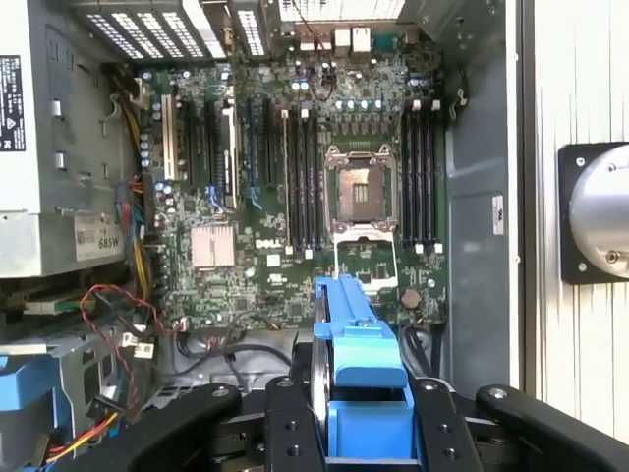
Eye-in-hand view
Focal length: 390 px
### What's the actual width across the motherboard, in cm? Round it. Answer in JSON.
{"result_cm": 32}

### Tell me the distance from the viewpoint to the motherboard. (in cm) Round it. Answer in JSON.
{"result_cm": 42}

